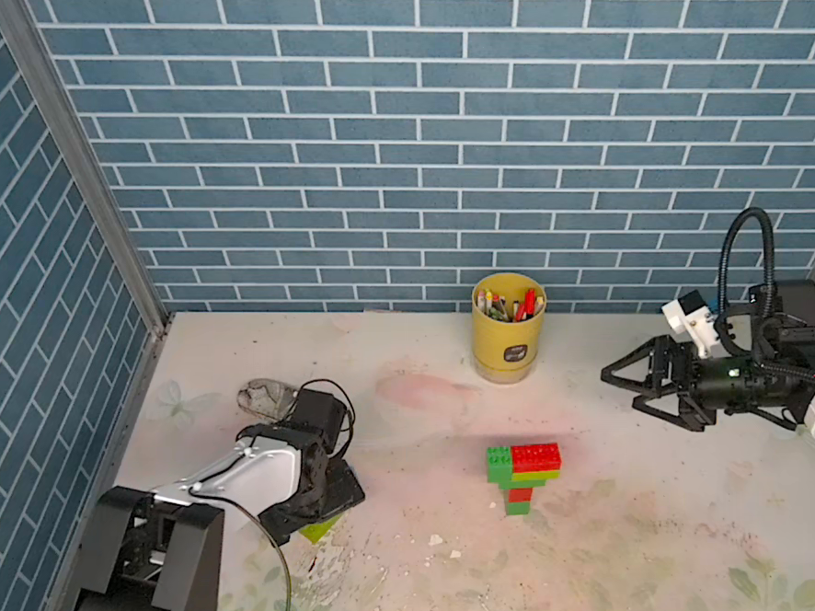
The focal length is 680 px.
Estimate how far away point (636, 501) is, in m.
0.995
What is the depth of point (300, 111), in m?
0.968
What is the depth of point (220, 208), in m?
1.096
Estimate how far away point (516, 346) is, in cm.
105.5
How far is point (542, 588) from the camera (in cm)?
92.0
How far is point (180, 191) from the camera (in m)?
1.070
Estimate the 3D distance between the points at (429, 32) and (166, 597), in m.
0.747
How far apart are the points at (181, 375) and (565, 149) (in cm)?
72.6
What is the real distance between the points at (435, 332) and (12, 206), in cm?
65.1
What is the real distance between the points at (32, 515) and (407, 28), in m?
0.812
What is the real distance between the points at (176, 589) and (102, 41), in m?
0.769
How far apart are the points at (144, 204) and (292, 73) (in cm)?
34.9
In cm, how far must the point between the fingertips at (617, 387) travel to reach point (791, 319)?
21.0
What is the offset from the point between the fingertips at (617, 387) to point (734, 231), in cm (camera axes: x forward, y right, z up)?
-6.4, 11.3, 17.3
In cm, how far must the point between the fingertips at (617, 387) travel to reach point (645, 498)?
27.1
